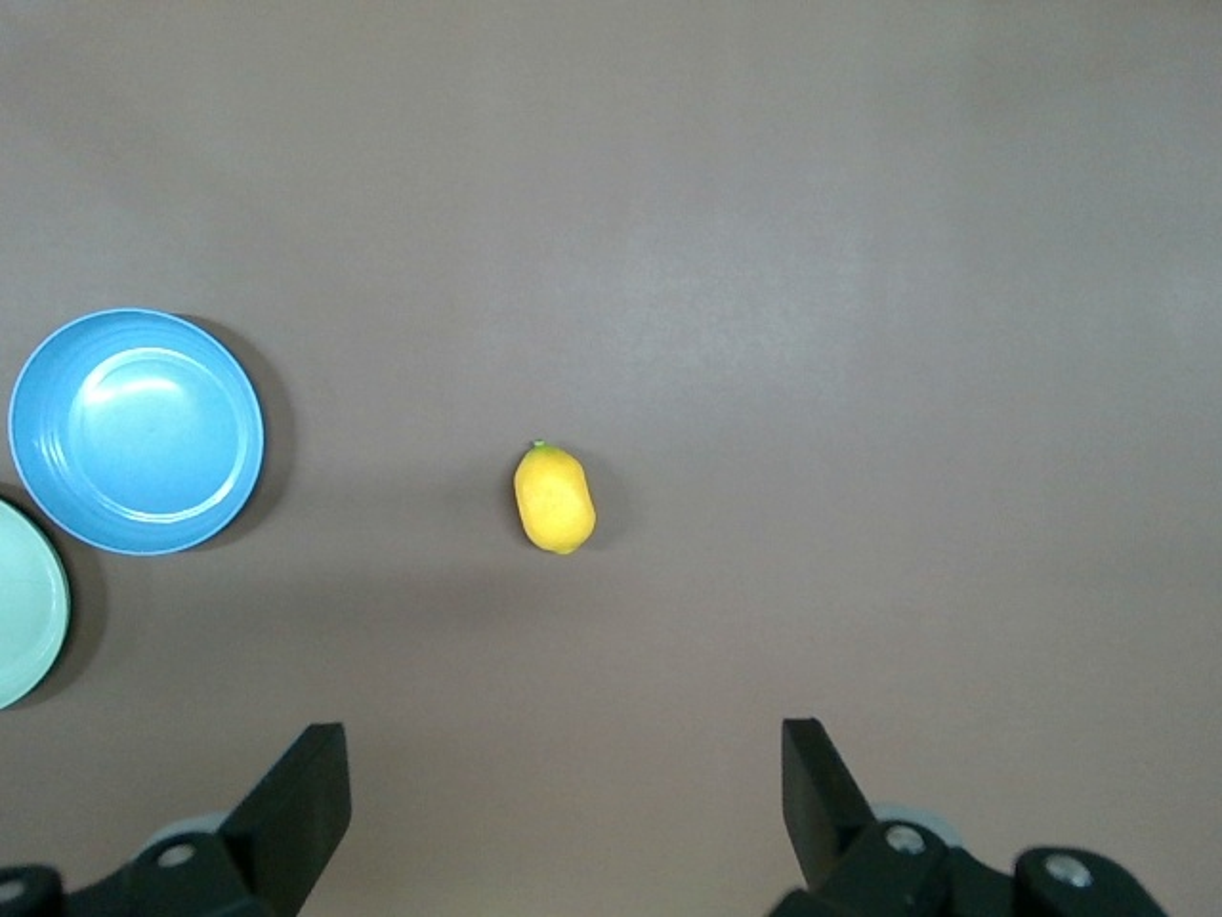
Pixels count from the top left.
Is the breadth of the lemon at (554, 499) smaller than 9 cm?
yes

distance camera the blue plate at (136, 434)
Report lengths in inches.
about 23.7 in

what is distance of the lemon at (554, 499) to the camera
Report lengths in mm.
about 565 mm

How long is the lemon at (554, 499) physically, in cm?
about 9.4 cm

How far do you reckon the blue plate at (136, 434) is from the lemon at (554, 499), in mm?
about 353 mm

